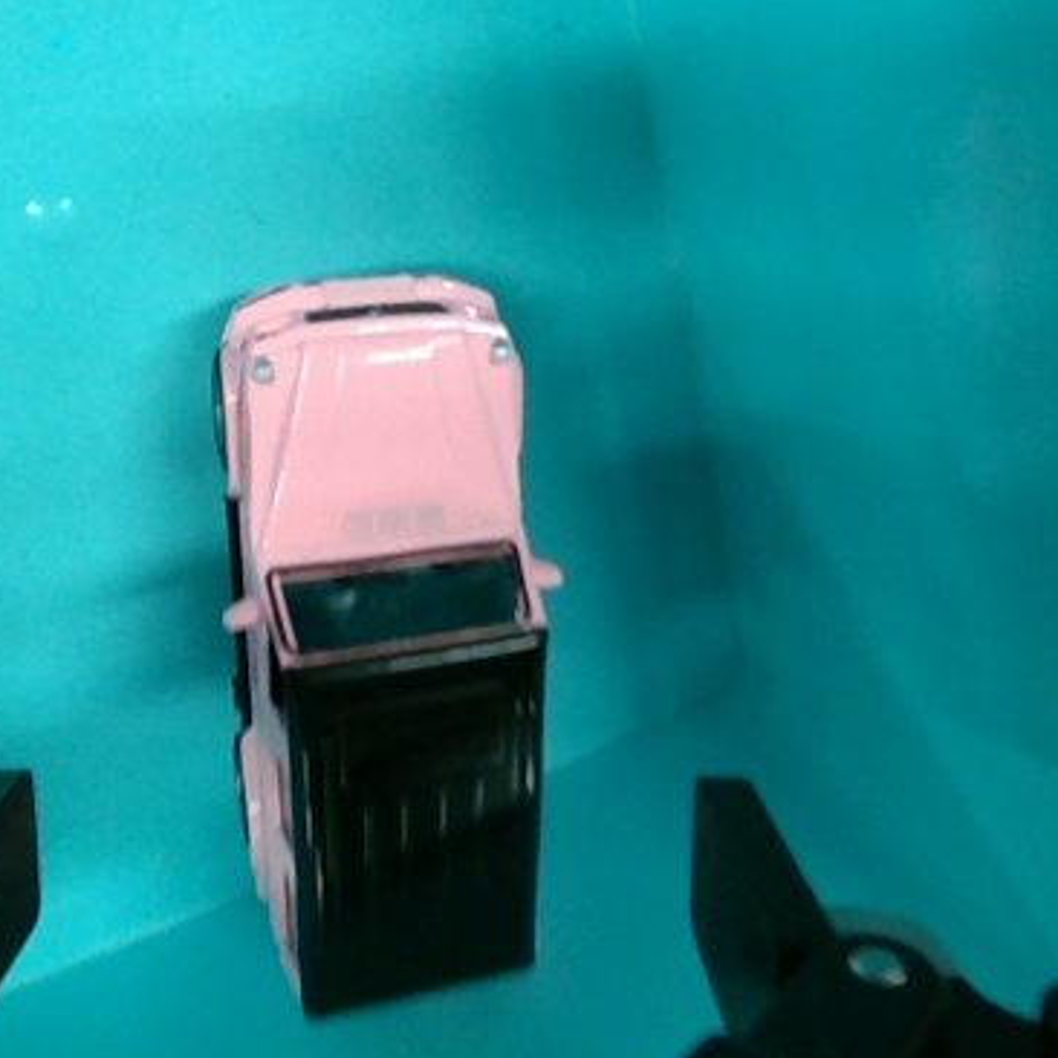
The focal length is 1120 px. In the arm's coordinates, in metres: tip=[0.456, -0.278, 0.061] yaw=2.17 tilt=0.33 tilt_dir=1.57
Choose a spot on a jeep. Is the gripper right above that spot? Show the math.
Jeep: pixel (380, 622)
Spot straight below the gripper: (358, 756)
Error right in the image ≈ 0.005 m
Error up in the image ≈ 0.020 m
Image right, in the arm's axes = (cos(yaw), sin(yaw)) = (cos(2.17), sin(2.17)) = (-0.564, 0.826)
Image up, in the arm's axes = (-sin(yaw), cos(yaw)) = (-0.826, -0.564)
Move = error right * image right + error up * image up = 0.005 * (-0.564, 0.826) + 0.020 * (-0.826, -0.564) = (-0.019, -0.007) m
New position = tip + move = (0.456, -0.278) + (-0.019, -0.007) = (0.437, -0.285) m
Length of the move = sqrt((-0.019)^2 + (-0.007)^2) = 0.02025 m
Lined up (within 0.02 m)? 0.02025 >= 0.02, so no
